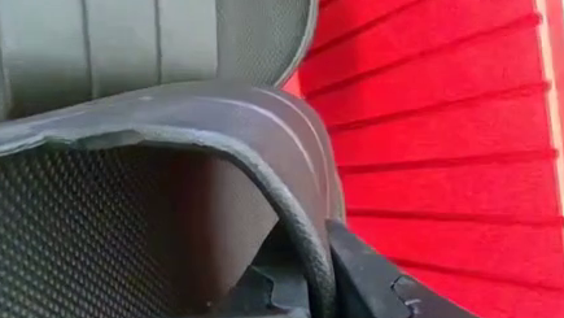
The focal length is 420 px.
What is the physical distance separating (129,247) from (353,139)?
0.209 m

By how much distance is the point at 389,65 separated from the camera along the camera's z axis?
27.2cm

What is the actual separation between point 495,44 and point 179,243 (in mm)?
178

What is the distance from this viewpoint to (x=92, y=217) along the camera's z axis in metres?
0.123

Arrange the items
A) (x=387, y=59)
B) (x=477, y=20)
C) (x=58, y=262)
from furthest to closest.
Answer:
(x=387, y=59) → (x=477, y=20) → (x=58, y=262)

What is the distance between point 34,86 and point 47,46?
0.050ft

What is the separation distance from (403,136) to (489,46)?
0.255ft

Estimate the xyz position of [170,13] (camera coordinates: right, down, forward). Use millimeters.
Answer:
(-45, -58, 167)

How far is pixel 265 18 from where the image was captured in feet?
0.714

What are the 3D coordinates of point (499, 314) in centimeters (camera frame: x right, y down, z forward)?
(11.8, 8.4, 22.8)

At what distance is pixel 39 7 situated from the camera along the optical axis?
14.4 centimetres

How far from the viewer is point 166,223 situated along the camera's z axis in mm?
139

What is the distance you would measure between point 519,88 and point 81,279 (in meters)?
0.205

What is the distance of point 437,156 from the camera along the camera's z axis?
254 millimetres

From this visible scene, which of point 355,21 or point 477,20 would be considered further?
point 355,21

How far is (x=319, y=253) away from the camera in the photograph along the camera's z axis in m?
0.078

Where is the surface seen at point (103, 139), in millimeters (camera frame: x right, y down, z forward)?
(-33, -4, 77)

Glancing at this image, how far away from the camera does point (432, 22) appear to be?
0.788 ft

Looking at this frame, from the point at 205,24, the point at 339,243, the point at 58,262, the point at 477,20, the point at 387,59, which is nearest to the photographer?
the point at 339,243

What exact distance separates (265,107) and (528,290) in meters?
0.182

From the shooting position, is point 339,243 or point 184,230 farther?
point 184,230

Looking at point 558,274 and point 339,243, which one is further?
point 558,274

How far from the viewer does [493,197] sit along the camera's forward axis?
225 millimetres
